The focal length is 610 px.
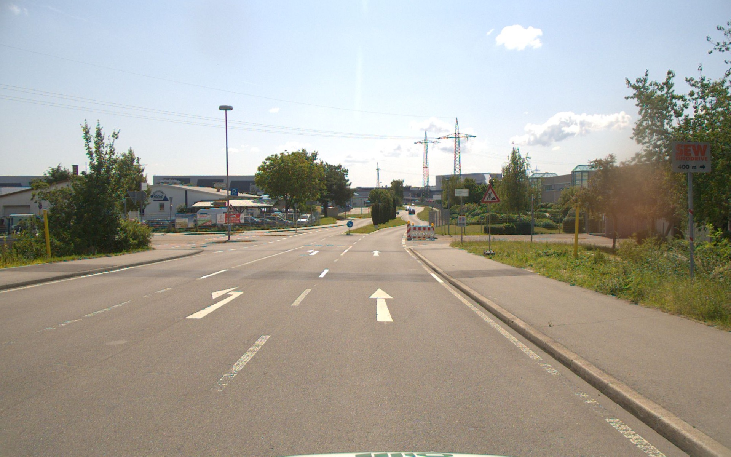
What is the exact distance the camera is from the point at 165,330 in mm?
8763

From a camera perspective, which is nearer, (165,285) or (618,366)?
(618,366)

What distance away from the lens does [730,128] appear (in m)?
15.8

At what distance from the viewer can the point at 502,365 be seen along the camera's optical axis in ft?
22.5

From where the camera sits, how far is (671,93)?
51.0 ft

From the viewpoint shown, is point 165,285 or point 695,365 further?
point 165,285

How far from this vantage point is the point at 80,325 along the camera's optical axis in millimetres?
9251

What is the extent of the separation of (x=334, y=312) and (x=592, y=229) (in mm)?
53866

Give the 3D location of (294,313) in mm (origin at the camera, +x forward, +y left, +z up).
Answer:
(10556, 1324, -1456)

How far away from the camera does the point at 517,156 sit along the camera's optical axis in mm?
61794

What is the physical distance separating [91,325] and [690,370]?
8.04 m

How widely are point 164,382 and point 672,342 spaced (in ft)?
18.9

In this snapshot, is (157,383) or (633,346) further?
(633,346)

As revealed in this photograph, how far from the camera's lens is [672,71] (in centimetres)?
1528

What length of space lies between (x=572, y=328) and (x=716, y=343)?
1.80 metres

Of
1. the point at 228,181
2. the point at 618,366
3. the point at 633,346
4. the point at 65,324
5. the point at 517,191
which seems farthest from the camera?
the point at 517,191

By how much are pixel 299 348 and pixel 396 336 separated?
1519 mm

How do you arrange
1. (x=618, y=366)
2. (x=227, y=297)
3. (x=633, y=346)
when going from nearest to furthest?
(x=618, y=366) < (x=633, y=346) < (x=227, y=297)

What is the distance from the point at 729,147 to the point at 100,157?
2356cm

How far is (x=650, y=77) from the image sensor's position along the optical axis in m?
16.4

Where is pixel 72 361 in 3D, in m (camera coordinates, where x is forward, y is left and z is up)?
(6.91, 3.36, -1.46)

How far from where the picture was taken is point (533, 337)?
27.5ft

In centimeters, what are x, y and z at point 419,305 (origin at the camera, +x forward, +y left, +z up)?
(1183, -93, -148)
